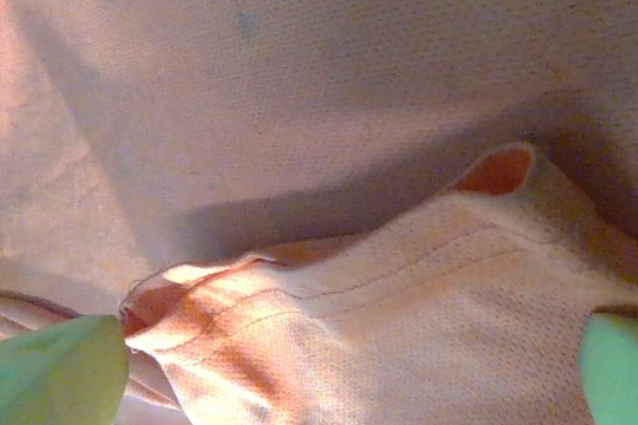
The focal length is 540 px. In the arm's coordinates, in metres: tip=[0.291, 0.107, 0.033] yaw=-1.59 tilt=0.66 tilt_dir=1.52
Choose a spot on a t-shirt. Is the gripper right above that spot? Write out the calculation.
T-shirt: at (316, 10)
Where the gripper would land: (408, 288)
Offset right in the picture ≈ -0.026 m
Offset up in the picture ≈ 0.050 m
Picture right, in the arm's axes = (cos(yaw), sin(yaw)) = (cos(-1.59), sin(-1.59)) = (-0.019, -1.000)
Picture up, in the arm's axes = (-sin(yaw), cos(yaw)) = (1.000, -0.019)
Move = offset right × picture right + offset up × picture up = -0.026 × (-0.019, -1.000) + 0.050 × (1.000, -0.019) = (0.050, 0.025) m
Goal = tip + move = (0.291, 0.107) + (0.050, 0.025) = (0.341, 0.132) m
Length of the move = √(0.050² + 0.025²) = 0.056 m
Lined up (within 0.02 m)? 0.056 ≥ 0.02, so no
